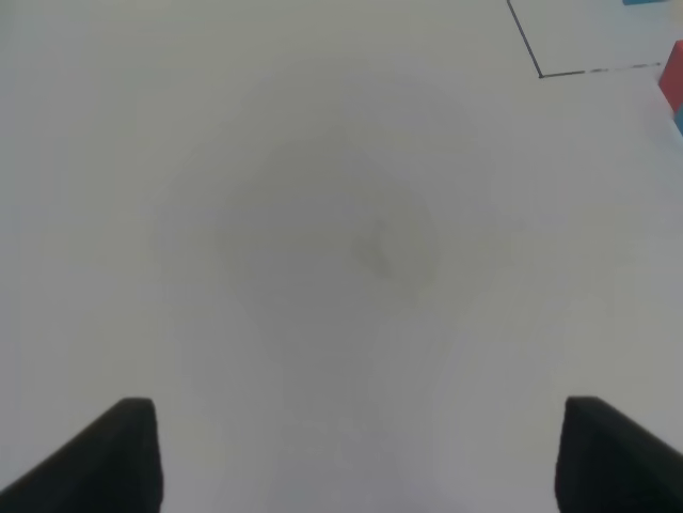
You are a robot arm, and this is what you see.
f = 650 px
Quick one: depth of the red block, in mm? Leave out the unit.
488

Of the two, the spot at pixel (120, 322) and the spot at pixel (189, 162), which is closest to the camera?
spot at pixel (120, 322)

Between the spot at pixel (491, 353) and the spot at pixel (141, 324), how far is it, in mm? Leave out the unit.
212

